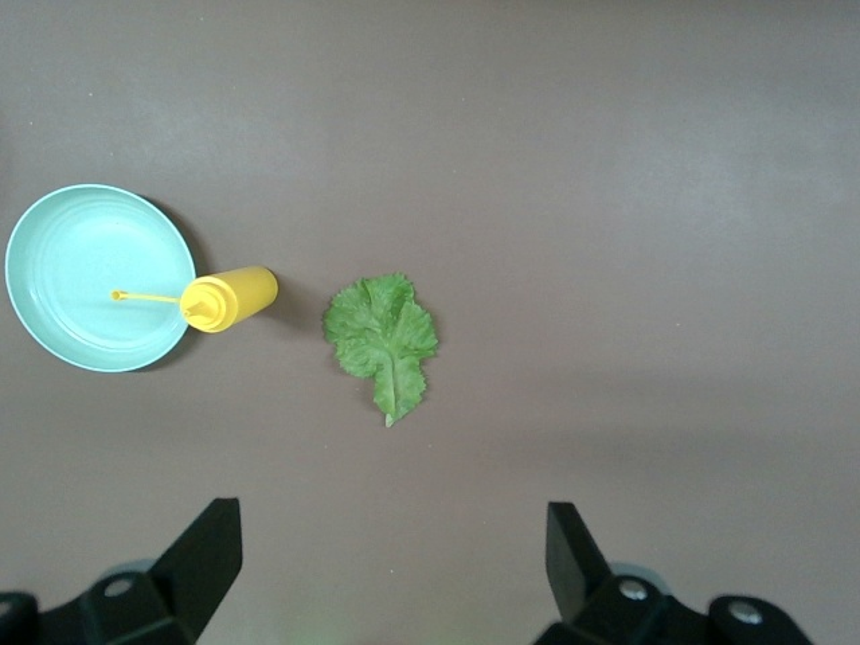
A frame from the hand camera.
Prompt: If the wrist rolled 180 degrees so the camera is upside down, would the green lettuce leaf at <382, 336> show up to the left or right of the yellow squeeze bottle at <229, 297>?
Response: Left

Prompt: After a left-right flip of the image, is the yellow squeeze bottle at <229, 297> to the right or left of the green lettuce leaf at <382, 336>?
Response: Right

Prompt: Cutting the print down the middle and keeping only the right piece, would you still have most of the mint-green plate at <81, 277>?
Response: No

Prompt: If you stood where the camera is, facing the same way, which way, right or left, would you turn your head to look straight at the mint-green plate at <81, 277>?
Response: Left

